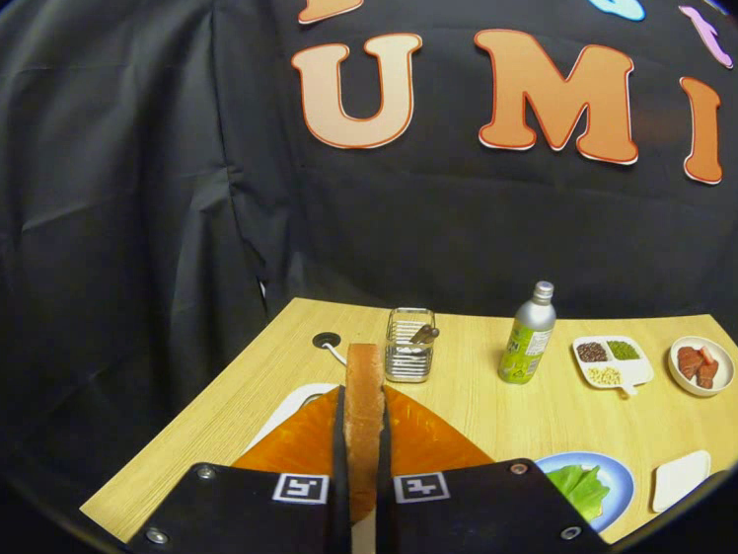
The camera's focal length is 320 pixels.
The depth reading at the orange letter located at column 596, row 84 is 42.5 cm.
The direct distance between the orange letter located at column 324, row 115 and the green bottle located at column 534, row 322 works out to 64.3 cm.
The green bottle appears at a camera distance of 38.7 cm.
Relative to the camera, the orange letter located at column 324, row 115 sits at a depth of 67.6 cm.
